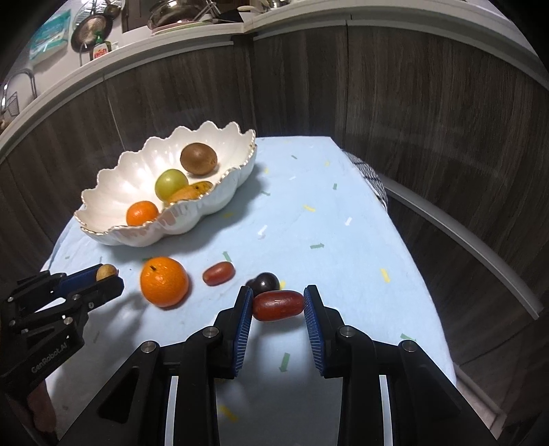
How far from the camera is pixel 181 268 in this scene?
0.176 m

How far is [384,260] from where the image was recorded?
0.182 metres

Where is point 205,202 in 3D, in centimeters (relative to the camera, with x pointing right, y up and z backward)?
(-7.0, 3.4, -19.8)

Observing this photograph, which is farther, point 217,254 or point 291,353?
point 217,254

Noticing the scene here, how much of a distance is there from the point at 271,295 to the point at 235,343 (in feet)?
0.174

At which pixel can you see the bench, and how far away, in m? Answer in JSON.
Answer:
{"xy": [343, 213], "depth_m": 0.235}

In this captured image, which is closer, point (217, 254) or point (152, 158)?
point (217, 254)

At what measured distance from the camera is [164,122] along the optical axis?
484mm

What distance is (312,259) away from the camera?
19.5cm

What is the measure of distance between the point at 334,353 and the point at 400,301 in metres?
0.120

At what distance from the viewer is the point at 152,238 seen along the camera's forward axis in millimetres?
192

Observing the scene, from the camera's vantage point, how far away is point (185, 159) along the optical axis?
0.949 feet

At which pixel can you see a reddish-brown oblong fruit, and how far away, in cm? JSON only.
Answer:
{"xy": [278, 305], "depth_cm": 11.5}

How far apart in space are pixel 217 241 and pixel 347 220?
14.6 cm

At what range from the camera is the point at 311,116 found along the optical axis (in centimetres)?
45.3

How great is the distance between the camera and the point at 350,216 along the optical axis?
0.754ft

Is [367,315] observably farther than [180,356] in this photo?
Yes

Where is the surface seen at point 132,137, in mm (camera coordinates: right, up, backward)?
(-408, 281, -448)

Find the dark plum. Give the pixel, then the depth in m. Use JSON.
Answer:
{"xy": [265, 282], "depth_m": 0.155}

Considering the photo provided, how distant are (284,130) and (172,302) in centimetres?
55.8
